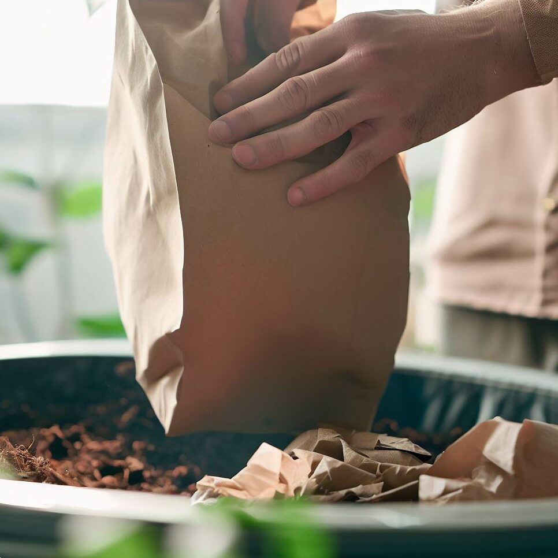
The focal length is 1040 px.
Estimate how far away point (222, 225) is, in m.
0.76
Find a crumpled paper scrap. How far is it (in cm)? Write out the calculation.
Location: (326, 469)
Edge pixels: (198, 483), (430, 456)
Apparent span = sqrt((430 - 198)**2 + (483 - 456)**2) = 234 px
Actual span ~ 15.5 cm
Distance from the camera = focal length * actual span / apparent span = 1040 * 15.5 / 234 = 68.9 cm
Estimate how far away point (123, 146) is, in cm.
83.6
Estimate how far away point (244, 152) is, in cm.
75.3
